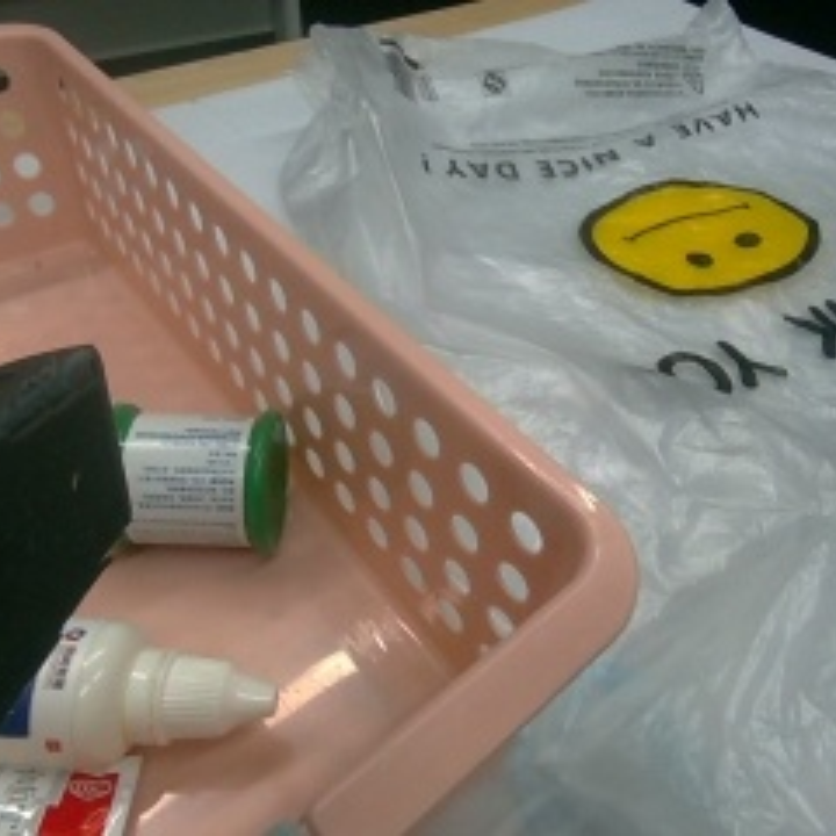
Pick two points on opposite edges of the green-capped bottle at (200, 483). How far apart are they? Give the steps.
True size ≈ 3.3 cm
Endpoints: (197, 545), (204, 416)
Size in pixels = sqrt((204 - 197)^2 + (545 - 416)^2) = 129 px
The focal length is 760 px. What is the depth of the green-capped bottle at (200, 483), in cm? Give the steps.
Distance = focal length * true size / size in pixels = 760 * 3.3 / 129 = 19.4 cm
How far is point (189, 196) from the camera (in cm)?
20.7
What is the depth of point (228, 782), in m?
0.170
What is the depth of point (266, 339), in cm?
20.4
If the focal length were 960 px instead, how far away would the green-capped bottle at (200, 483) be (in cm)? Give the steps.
Distance = focal length * true size / size in pixels = 960 * 3.3 / 129 = 24.6 cm
